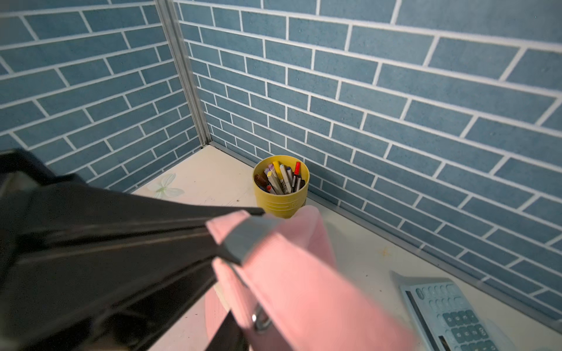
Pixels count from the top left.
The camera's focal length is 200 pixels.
would 40 cm of forward travel leave the gripper short of the pen cup near (279, 205)
Options: No | Yes
No
What lateral offset do the fingertips have to make up to be aligned with the pen cup near (279, 205)? Round it.
Left 1 cm
